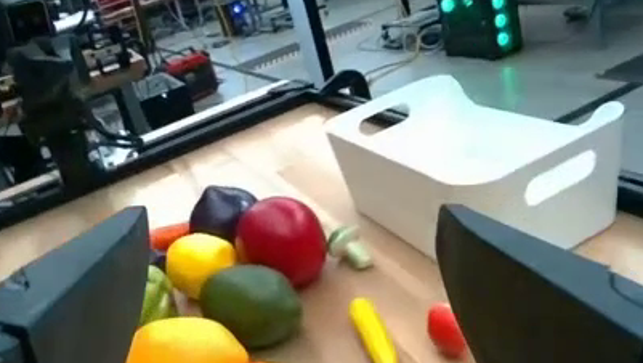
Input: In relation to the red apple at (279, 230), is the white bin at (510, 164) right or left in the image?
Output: right
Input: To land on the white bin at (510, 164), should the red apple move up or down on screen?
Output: up
